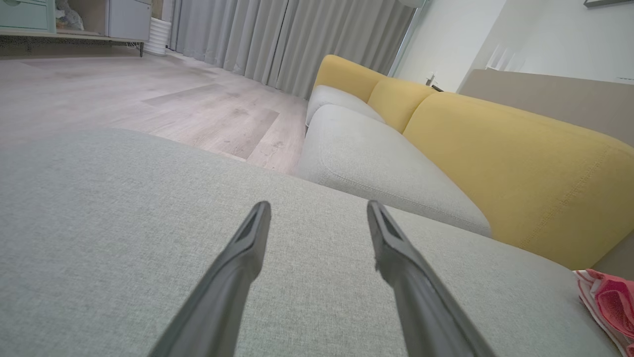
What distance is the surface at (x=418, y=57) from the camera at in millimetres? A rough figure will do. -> about 2528mm
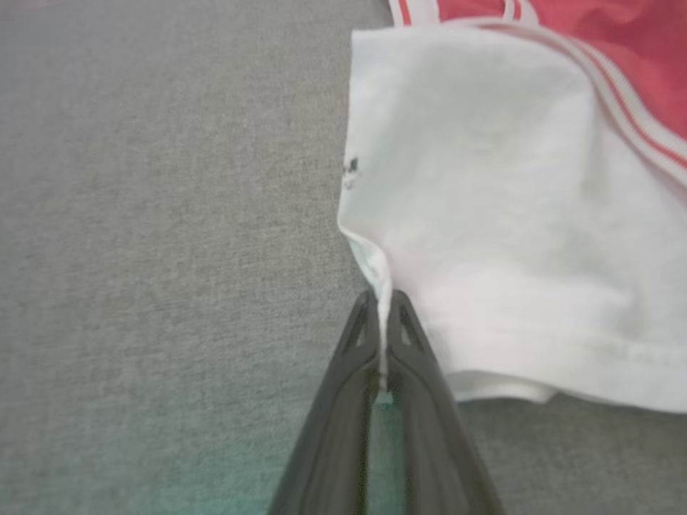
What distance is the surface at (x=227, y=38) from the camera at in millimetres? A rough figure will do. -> about 188mm
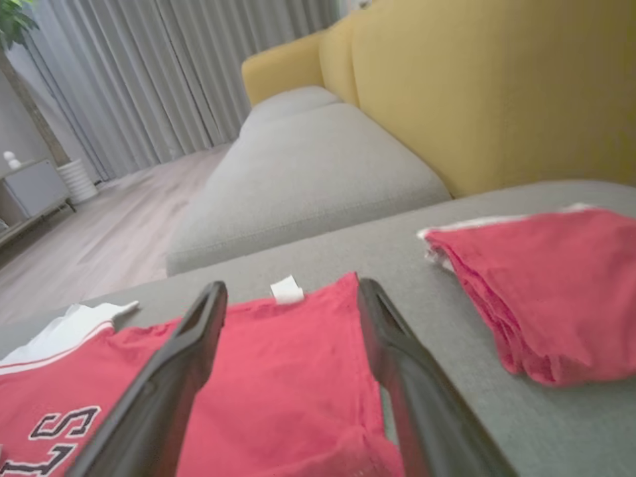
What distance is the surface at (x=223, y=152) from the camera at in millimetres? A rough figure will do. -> about 3109mm
